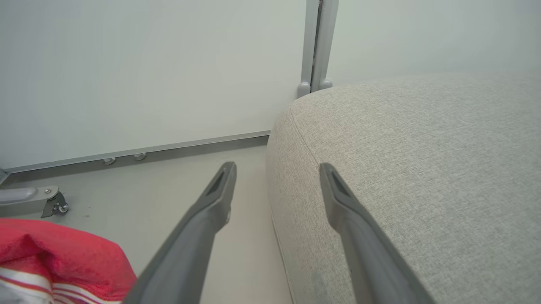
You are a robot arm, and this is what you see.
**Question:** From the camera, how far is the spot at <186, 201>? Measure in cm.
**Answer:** around 59.0 centimetres

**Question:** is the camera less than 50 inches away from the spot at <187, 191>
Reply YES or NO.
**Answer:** YES

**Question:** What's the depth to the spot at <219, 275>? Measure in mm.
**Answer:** around 450 millimetres

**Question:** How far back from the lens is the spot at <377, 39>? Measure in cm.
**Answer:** around 56.9 centimetres

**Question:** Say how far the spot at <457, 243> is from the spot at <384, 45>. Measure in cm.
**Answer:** around 61.0 centimetres

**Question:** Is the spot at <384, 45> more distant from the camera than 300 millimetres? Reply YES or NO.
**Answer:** YES

